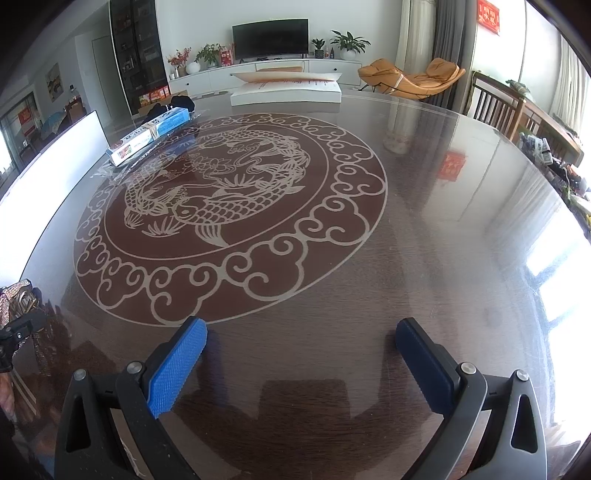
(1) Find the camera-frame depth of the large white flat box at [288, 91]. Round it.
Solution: approximately 0.33 m
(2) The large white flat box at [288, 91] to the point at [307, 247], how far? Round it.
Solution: approximately 0.34 m
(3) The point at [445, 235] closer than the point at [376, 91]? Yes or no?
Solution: yes
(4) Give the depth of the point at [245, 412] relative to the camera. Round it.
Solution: approximately 0.09 m
